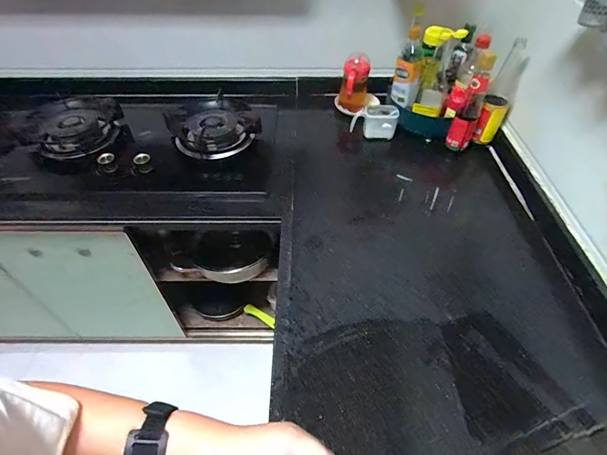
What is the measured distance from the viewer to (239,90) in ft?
3.862

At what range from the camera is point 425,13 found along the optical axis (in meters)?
1.017

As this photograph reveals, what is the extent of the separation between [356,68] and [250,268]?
69.6 cm

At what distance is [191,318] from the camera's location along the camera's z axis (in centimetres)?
142.9

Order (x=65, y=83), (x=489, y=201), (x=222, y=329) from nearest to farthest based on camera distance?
(x=489, y=201), (x=65, y=83), (x=222, y=329)

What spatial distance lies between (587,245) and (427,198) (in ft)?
1.696

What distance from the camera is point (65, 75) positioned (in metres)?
1.096

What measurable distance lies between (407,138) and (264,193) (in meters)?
0.486

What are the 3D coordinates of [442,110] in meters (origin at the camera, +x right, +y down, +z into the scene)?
(0.398, -0.335, 1.010)

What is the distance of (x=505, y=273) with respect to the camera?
2.954ft

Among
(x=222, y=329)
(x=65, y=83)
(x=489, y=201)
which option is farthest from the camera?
(x=222, y=329)

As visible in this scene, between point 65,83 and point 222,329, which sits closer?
point 65,83

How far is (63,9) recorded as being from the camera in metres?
0.936

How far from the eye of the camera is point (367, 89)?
47.05 inches

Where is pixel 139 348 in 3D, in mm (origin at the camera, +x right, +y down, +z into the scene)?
(-690, 511, 1488)

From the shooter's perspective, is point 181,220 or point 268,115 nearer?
point 181,220

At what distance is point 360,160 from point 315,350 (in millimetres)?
683

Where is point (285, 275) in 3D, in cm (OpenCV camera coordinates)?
(-3.8, 9.9, 73.5)

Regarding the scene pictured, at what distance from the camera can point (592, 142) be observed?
2.363 ft

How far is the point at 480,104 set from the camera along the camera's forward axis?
91.6 centimetres

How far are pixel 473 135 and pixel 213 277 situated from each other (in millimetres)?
862

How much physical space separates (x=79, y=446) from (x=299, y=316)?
1.314 ft

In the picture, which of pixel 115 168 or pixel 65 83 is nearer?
pixel 115 168
